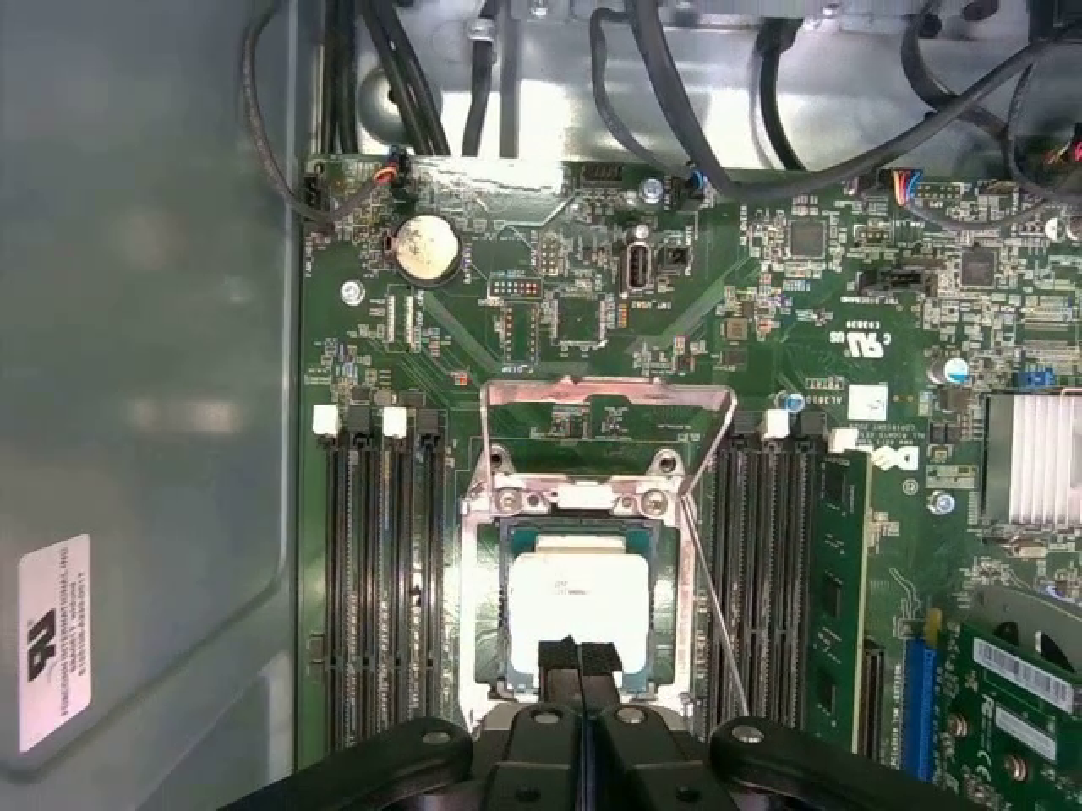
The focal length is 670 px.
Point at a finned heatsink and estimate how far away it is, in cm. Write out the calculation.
Location: (1035, 429)
Endpoints: (1032, 396), (1032, 524)
Apparent size = 524 − 396 = 128 px
True size ≈ 4.2 cm
Distance = focal length × true size / apparent size = 670 × 4.2 / 128 = 22.0 cm
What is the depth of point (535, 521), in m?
0.22
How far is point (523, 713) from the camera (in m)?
0.12
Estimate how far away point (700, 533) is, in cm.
22.0
